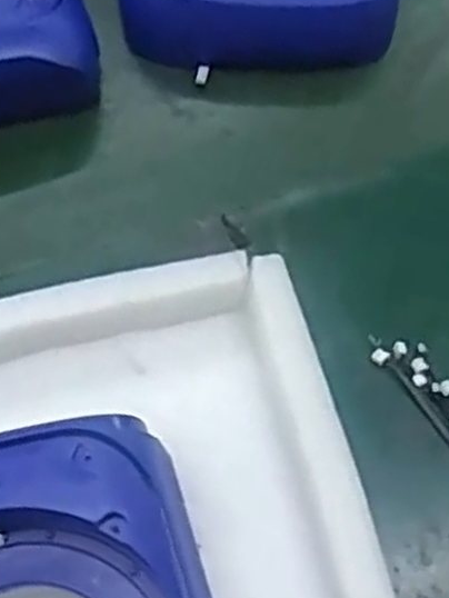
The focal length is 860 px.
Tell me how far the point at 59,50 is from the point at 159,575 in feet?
1.091

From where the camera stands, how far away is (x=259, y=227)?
51.7 cm

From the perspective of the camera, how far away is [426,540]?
1.409ft

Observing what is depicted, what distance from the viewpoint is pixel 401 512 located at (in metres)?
0.436

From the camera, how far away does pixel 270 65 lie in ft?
1.955

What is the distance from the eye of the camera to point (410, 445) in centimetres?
45.4

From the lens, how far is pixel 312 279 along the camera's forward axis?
0.501 meters

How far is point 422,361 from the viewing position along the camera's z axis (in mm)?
477

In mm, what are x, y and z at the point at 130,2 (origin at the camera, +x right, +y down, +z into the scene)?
(-63, -191, 596)

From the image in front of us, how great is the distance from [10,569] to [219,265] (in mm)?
186

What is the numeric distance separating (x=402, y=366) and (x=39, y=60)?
0.916 ft

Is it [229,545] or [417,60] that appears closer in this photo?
[229,545]

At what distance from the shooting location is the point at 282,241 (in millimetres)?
512

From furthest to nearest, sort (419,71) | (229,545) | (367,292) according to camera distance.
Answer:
(419,71)
(367,292)
(229,545)

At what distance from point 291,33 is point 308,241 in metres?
0.154

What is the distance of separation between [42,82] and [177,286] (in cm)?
17.9

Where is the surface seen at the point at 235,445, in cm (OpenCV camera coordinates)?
(0.5, 7.3, 42.6)

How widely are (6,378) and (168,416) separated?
0.290 feet

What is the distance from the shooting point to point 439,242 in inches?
20.34

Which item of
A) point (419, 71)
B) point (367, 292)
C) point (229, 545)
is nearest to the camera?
point (229, 545)

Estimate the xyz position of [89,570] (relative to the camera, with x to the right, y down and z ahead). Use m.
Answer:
(-0.059, 0.120, 0.366)

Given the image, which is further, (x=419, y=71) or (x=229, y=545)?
(x=419, y=71)
